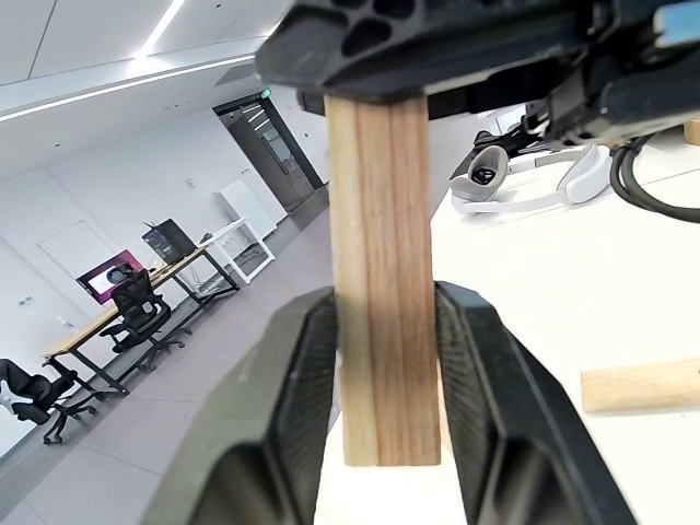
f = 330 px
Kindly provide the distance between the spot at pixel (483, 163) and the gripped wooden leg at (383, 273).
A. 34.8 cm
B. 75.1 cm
B

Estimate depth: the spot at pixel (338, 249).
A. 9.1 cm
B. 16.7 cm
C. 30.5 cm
A

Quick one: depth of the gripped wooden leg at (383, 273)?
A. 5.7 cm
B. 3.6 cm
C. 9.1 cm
C

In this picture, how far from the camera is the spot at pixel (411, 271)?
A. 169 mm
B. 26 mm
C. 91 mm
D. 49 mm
C

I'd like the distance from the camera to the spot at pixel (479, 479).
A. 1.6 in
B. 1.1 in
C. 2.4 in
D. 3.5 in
C

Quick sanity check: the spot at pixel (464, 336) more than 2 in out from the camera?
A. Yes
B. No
A

